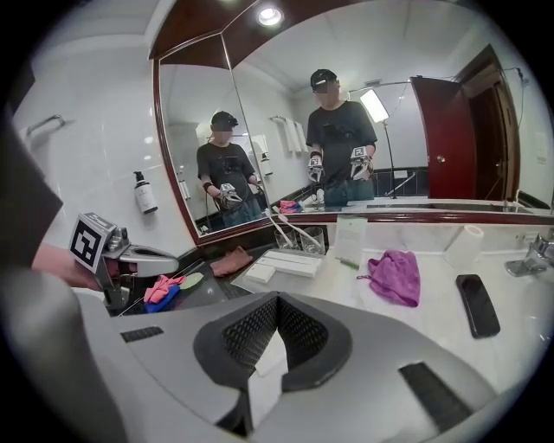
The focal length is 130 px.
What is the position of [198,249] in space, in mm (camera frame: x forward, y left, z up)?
(568, 384, -123)

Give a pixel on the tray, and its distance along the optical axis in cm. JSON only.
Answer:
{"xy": [250, 284], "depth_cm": 33.7}

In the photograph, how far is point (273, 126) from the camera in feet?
3.513

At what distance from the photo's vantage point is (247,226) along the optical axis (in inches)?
22.26

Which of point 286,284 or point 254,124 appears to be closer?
point 286,284

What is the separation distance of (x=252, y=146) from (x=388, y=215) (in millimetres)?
536

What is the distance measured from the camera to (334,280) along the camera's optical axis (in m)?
0.322

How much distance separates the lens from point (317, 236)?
0.428 m

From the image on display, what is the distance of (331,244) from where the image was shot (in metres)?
0.458

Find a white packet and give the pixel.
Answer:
(264, 368)

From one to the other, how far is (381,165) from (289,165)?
1560 mm

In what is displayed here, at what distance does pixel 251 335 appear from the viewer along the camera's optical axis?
0.226 feet

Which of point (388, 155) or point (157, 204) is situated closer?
point (157, 204)

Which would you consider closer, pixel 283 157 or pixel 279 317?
pixel 279 317

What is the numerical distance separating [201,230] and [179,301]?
317mm

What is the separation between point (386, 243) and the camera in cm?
33.9

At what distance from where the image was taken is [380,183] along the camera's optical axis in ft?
6.051

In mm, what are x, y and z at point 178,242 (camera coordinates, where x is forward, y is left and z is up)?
(501, 447, -83)

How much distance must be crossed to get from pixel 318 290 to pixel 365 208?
30.5cm
